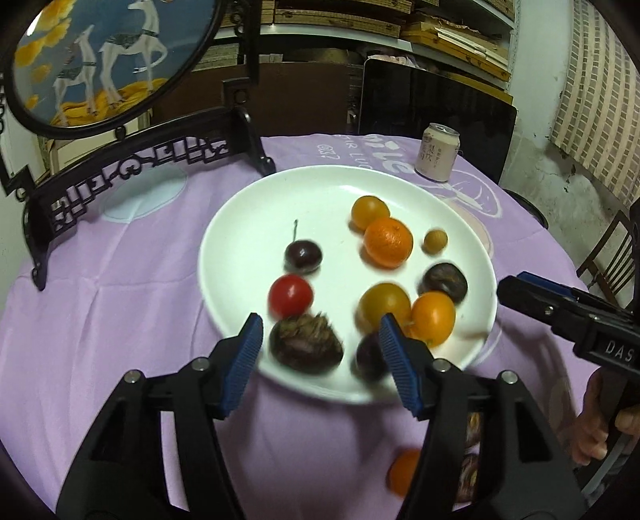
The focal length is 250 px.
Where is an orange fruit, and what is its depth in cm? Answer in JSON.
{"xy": [387, 237], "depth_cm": 19.8}
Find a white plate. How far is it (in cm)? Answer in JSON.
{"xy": [241, 259], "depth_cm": 20.1}
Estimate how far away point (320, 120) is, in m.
0.921
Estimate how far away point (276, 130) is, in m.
0.918
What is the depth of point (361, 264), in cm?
21.7
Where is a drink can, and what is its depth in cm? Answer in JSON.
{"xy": [441, 141], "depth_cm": 32.2}
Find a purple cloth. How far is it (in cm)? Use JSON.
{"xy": [119, 306], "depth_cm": 16.4}
